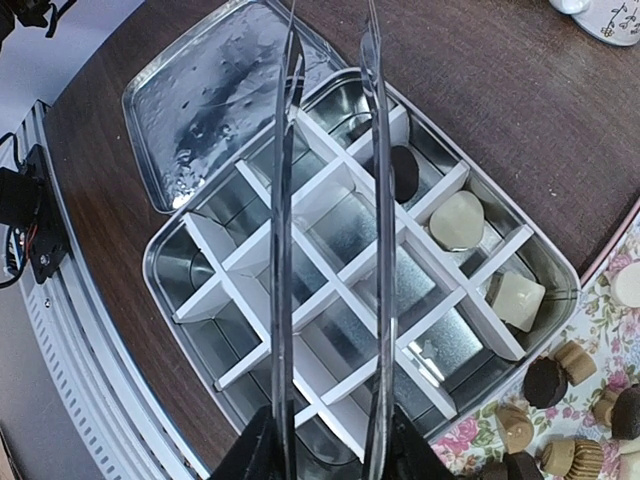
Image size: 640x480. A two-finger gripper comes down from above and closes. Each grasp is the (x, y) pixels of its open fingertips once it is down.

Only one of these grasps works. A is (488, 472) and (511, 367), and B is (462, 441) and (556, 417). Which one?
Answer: B

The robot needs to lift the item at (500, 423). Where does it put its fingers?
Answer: [[480, 446], [535, 399]]

